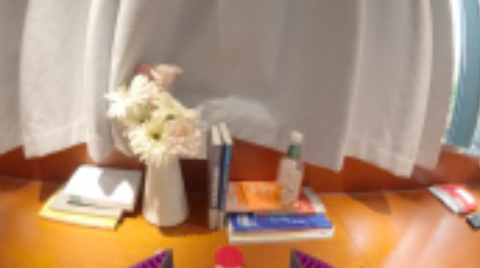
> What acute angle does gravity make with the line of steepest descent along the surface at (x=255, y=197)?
89 degrees
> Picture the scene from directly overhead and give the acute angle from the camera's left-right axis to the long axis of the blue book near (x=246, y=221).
6 degrees
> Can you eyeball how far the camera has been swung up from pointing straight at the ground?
72 degrees
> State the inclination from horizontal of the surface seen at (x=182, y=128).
56 degrees
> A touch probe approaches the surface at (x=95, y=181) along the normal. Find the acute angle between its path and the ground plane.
81 degrees
